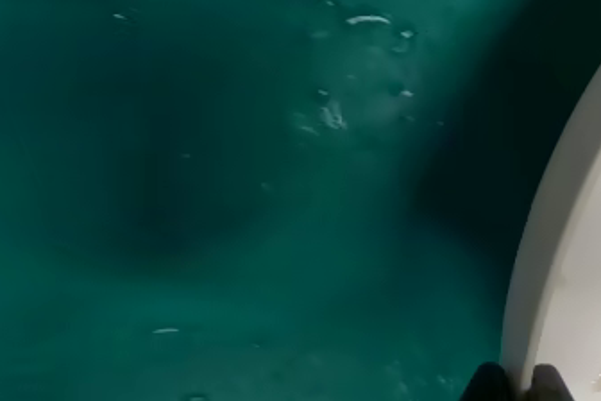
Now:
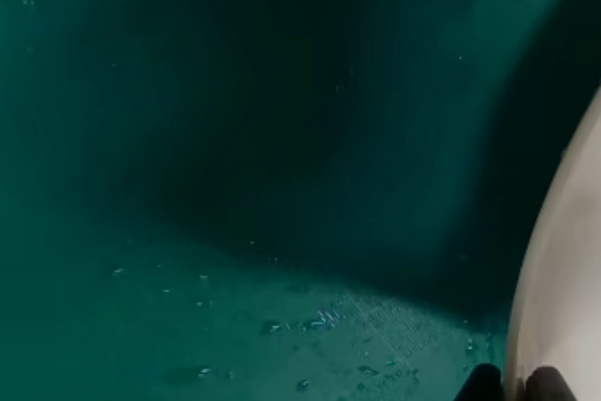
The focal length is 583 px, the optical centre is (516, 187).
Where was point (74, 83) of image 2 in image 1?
[139, 87]
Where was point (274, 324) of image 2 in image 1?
[250, 289]
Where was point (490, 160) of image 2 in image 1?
[421, 164]
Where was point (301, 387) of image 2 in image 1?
[262, 350]
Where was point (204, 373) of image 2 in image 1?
[183, 333]
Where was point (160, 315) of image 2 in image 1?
[158, 277]
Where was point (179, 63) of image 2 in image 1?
[217, 80]
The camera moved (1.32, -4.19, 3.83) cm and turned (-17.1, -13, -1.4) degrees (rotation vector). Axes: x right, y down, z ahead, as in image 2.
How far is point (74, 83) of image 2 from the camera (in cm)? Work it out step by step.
In image 1: (139, 87)
Lens distortion: too large to triangulate
Depth: about 7.8 cm
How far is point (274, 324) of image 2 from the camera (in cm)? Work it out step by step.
In image 1: (250, 289)
Lens distortion: small
With the camera's turn undone = (250, 289) rotated by (17.1, 13, 1.4) degrees = (399, 107)
Disparity in y = 107 - 324 = -217 px
Pixels from centre = 107 - 187 = -80 px
Depth = (focal length * move down - pixels from centre * move ahead) / disparity = (583 * (-4.19) - (-80) * 3.83) / (-217) = (-2442.77 - (-306.4)) / (-217) = -2136.37 / (-217) = 9.8 cm
